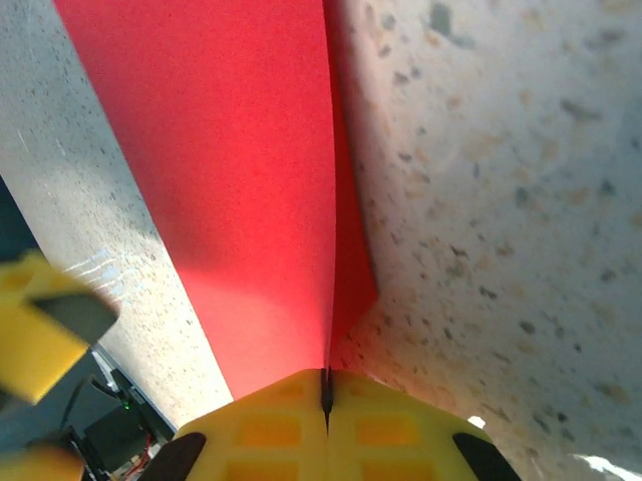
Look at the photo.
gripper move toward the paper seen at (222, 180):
3.0 centimeters left, 4.0 centimeters up, 3.8 centimeters forward
